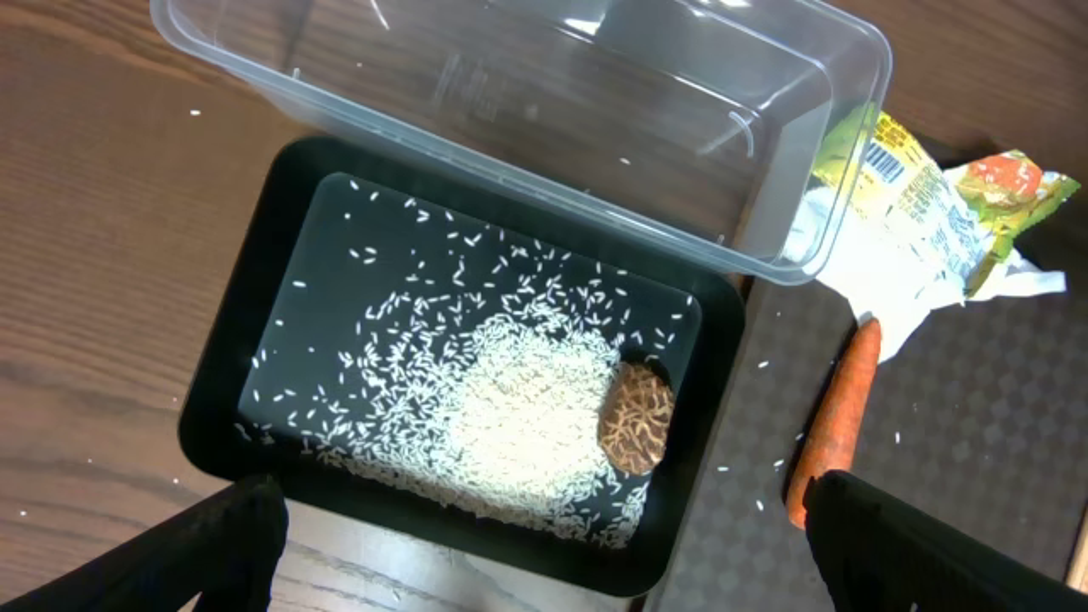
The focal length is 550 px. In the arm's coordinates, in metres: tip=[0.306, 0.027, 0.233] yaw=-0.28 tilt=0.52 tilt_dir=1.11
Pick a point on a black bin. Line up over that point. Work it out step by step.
Black bin: pixel (238, 391)
Spot straight below the gripper: (505, 382)
Error right in the image ≈ -0.154 m
Error up in the image ≈ -0.007 m
Image right, in the arm's axes = (cos(yaw), sin(yaw)) = (cos(-0.28), sin(-0.28)) = (0.961, -0.276)
Image up, in the arm's axes = (-sin(yaw), cos(yaw)) = (0.276, 0.961)
Move = error right · image right + error up · image up = -0.154 · (0.961, -0.276) + (-0.007) · (0.276, 0.961) = (-0.150, 0.036) m
Target = tip + move = (0.306, 0.027) + (-0.150, 0.036) = (0.156, 0.063) m
Length of the move = √((-0.150)² + 0.036²) = 0.154 m
Lined up before moving (within 0.02 m)? 0.154 ≥ 0.02, so no
